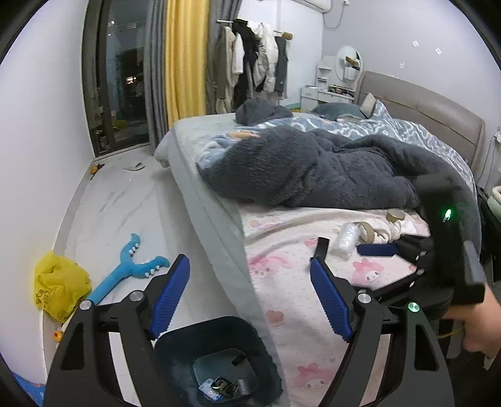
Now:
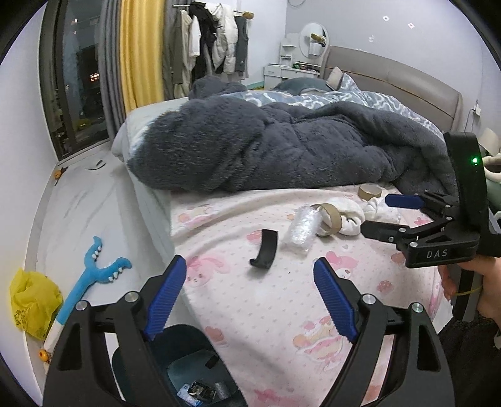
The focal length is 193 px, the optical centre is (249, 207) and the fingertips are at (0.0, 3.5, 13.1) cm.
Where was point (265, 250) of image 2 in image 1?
[318, 253]
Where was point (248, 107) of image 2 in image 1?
[308, 139]
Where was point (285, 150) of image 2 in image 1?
[333, 177]
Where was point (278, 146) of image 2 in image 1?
[328, 173]
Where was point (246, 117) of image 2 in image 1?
[308, 148]
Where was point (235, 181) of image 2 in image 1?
[296, 199]
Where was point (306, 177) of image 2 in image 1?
[347, 200]
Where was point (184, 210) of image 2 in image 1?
[254, 218]
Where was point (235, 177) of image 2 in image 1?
[296, 195]
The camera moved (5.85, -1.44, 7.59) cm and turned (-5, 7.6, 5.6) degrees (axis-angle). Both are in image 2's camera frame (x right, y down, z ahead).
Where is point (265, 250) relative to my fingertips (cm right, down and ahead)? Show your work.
Same point in image 1: (318, 253)
Lens distortion: too large to triangulate
Depth by eye ≈ 23.1 cm
Right of the camera = (x - centre x) × depth / focal length = (265 - 249) × 23.1 / 193 = 1.9 cm
Down from the camera = (y - centre y) × depth / focal length = (250 - 207) × 23.1 / 193 = 5.1 cm
From the fingertips = (right, down, depth) - fingertips = (1.9, 5.1, 23.1) - (0.0, 3.5, 13.1) = (1.9, 1.6, 10.0) cm
Would closing now pinch that exact spot? no
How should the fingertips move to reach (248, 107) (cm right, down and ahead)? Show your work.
Same point in image 1: (308, 139)
Lens distortion: too large to triangulate
Depth by eye ≈ 27.8 cm
Right of the camera ≈ -0.2 cm
Down from the camera ≈ -16.1 cm
From the fingertips = (right, down, depth) - fingertips = (-0.2, -16.1, 27.8) - (0.0, 3.5, 13.1) = (-0.2, -19.6, 14.7) cm
Would closing now pinch that exact spot? no
